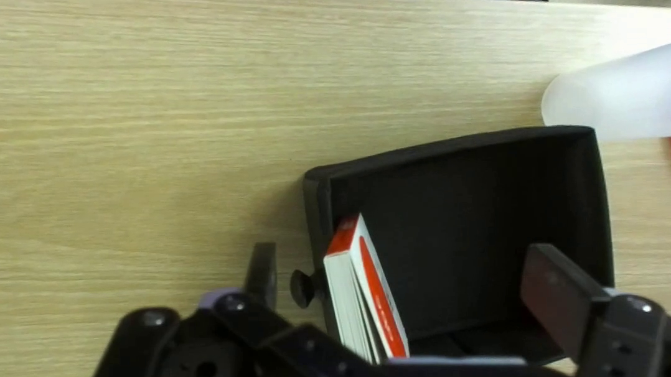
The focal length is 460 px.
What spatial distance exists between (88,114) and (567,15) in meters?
0.328

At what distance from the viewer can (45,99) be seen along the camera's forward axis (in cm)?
26.7

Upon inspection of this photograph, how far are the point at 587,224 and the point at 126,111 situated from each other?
0.288m

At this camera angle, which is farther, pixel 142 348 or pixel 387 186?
pixel 387 186

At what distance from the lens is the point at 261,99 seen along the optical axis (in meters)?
0.294

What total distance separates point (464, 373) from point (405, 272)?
0.225m

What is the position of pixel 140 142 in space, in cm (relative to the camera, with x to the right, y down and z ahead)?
(-12.1, -2.8, 28.0)

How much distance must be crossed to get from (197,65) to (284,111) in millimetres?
61

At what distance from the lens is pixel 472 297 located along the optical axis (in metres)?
0.327

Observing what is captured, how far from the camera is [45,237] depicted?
0.272m

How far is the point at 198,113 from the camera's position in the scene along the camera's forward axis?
28.6cm

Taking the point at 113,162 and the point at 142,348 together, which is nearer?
the point at 142,348

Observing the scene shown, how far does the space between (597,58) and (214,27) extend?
0.271 meters

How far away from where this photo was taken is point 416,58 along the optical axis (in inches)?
12.37

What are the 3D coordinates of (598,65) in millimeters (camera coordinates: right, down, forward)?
(166, -78, 299)

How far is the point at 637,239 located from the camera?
36.0 cm

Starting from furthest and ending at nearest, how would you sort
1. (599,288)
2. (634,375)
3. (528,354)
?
(528,354)
(599,288)
(634,375)

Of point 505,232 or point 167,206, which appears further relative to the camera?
point 505,232

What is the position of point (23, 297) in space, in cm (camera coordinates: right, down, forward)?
(-19.1, 6.7, 27.1)

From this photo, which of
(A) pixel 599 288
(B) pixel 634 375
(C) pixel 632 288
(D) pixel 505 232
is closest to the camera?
(B) pixel 634 375

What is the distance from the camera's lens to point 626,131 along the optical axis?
284 millimetres

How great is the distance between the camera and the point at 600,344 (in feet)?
0.308

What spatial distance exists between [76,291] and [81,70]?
13.5cm
